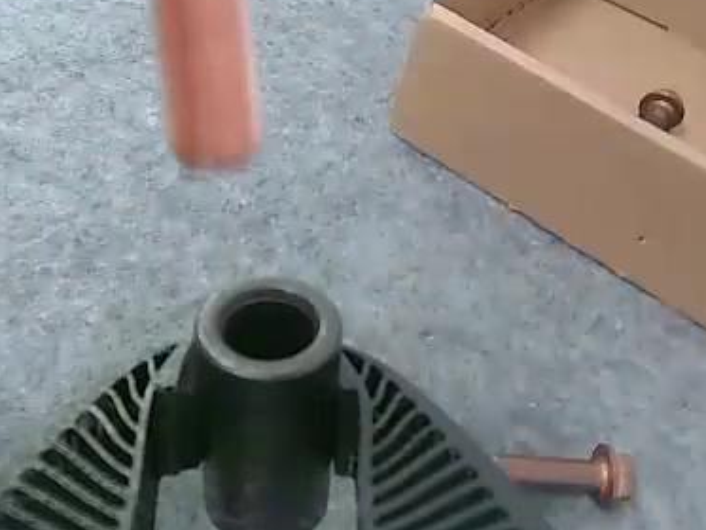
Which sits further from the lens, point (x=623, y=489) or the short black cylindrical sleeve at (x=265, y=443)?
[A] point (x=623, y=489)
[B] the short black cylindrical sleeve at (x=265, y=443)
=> A
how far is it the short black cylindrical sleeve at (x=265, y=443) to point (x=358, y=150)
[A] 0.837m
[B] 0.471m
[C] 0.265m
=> C
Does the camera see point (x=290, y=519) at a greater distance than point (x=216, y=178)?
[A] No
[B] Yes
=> A
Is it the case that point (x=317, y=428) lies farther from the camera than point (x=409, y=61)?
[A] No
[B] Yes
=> A
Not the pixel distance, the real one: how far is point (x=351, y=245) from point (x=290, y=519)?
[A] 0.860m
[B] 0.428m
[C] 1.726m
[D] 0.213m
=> D
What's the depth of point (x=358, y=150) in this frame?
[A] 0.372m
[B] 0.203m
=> A
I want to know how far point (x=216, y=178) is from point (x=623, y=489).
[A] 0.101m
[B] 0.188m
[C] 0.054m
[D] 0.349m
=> B
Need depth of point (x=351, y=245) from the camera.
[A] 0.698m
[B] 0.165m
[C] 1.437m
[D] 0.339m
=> D
